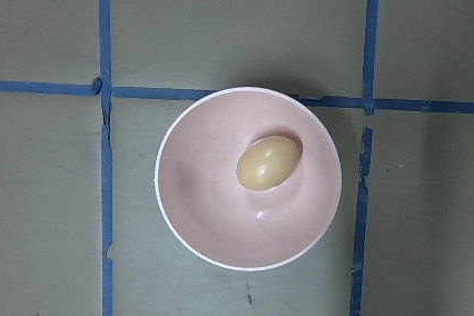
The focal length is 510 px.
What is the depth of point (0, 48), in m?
0.47
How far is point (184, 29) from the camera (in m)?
0.47
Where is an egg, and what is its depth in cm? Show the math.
Pixel: (268, 163)
Edge pixels: (244, 186), (291, 139)
Size in pixels = √((291 − 244)² + (186 − 139)²) = 66 px
Actual size ≈ 5.9 cm
Depth = focal length × actual size / size in pixels = 510 × 5.9 / 66 = 45.6 cm
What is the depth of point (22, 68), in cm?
47.1
